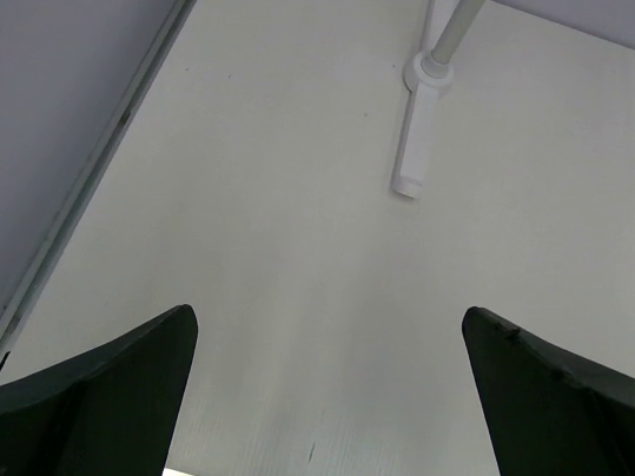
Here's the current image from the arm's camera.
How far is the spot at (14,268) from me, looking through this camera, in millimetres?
It's roughly 455 mm from the lens.
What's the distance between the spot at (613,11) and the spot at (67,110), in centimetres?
Best guess: 72 cm.
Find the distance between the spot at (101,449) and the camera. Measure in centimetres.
Around 9 cm.
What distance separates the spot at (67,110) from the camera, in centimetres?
Looks like 47 cm.
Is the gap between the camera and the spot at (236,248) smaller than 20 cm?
No.
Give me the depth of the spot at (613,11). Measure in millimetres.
The spot at (613,11) sits about 641 mm away.
